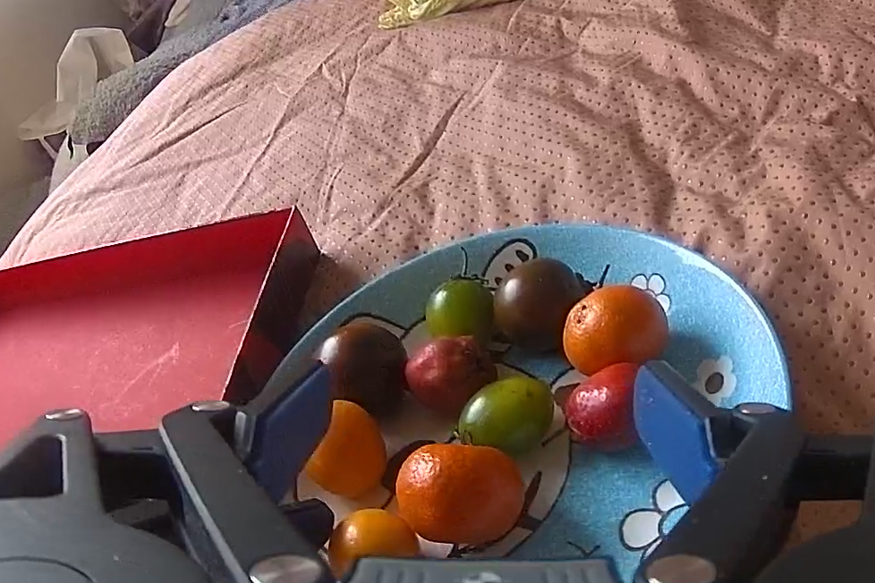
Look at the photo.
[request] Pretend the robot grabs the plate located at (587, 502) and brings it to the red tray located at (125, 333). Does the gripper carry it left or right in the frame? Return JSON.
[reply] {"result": "left"}
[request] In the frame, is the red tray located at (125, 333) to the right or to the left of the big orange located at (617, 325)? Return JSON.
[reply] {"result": "left"}
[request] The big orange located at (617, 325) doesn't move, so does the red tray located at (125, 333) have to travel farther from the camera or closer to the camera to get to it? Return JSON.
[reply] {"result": "closer"}
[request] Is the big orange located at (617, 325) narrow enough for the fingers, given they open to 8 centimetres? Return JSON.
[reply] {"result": true}
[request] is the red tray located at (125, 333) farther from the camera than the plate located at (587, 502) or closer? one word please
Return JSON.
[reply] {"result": "farther"}
